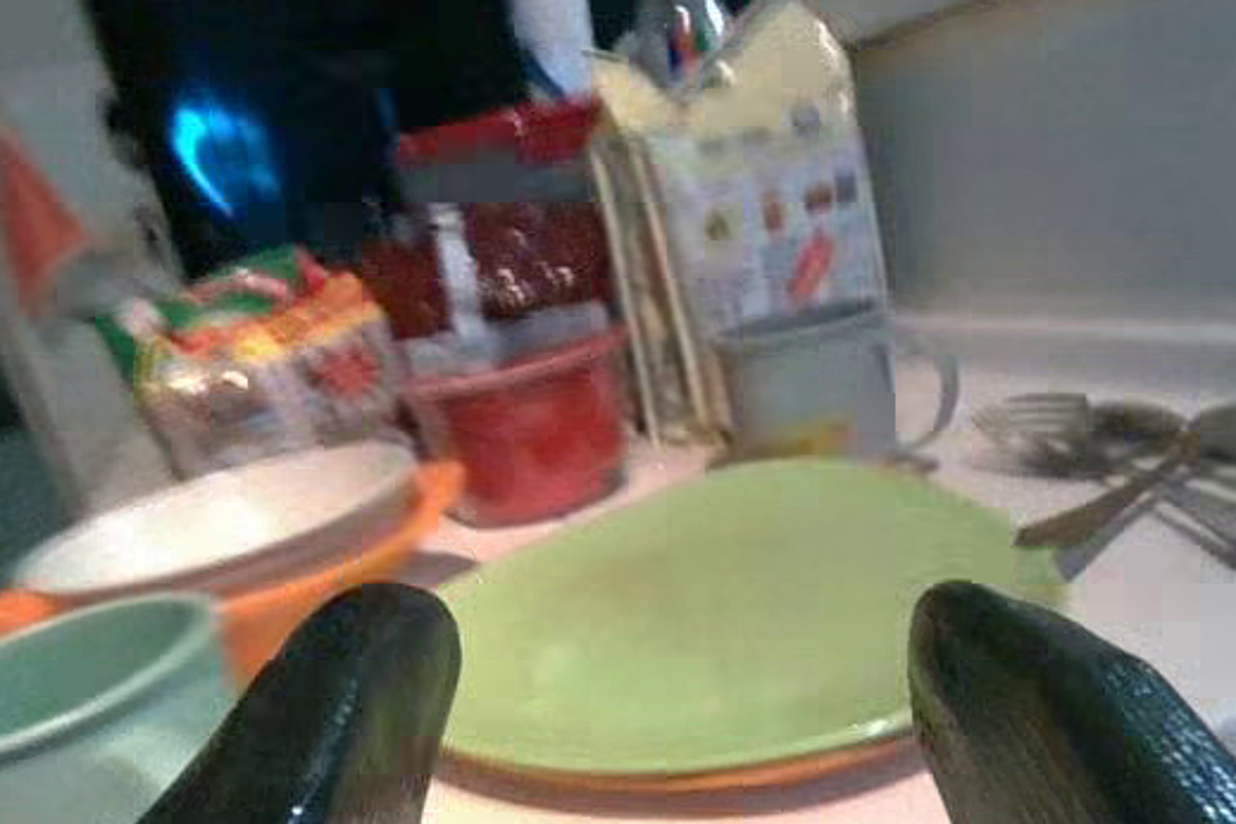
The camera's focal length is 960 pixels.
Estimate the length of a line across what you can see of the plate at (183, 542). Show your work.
Real size ≈ 16.0 cm
Endpoints: (18, 584), (411, 486)
Apparent size = √((411 − 18)² + (584 − 486)²) = 405 px
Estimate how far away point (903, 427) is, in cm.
52.2
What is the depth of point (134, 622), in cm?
28.0
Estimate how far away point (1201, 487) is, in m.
0.363
